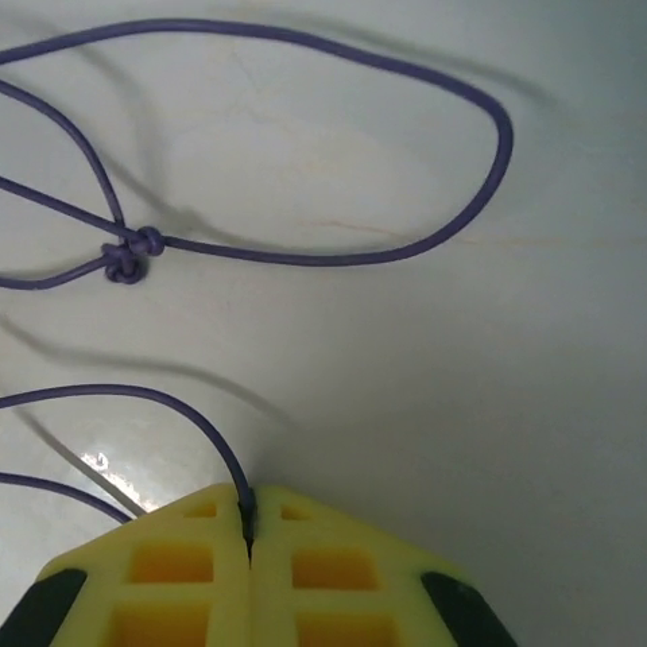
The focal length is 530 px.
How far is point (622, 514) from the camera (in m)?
0.082
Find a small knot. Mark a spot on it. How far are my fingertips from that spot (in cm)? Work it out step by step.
Where the fingertips would meet: at (253, 512), depth ≈ 9.4 cm
Small knot: at (127, 268), depth ≈ 9.9 cm
Forward = object depth − fingertip depth = 9.9 − 9.4 = 0.5 cm
Right of the fingertips ≈ -2.3 cm
Down from the fingertips ≈ -4.4 cm
Distance = √(forward² + right² + down²) = √(0.5² + (-2.3)² + (-4.4)²) = 5.0 cm
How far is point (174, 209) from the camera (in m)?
0.098
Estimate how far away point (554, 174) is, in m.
0.084
